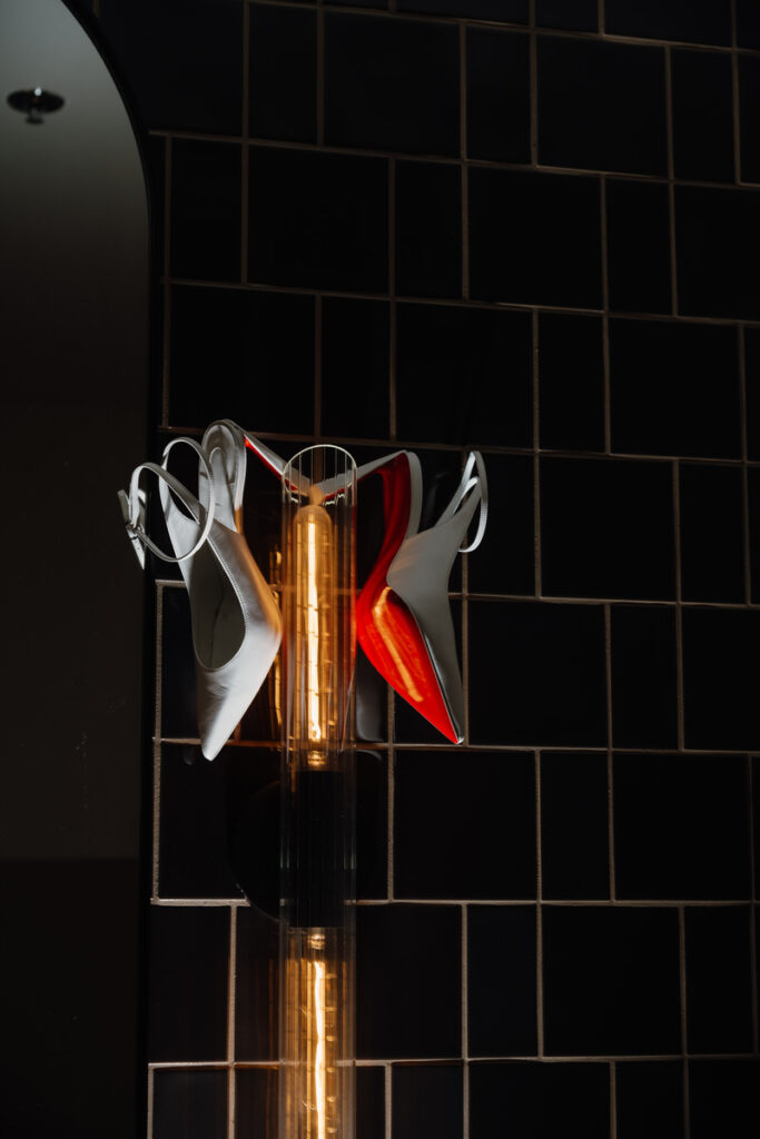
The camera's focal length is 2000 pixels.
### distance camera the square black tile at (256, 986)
roughly 1.41 m

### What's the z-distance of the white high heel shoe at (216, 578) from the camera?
roughly 1.37 m

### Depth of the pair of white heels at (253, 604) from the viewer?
roughly 1.33 m

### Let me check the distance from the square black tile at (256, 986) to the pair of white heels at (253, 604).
roughly 0.28 m

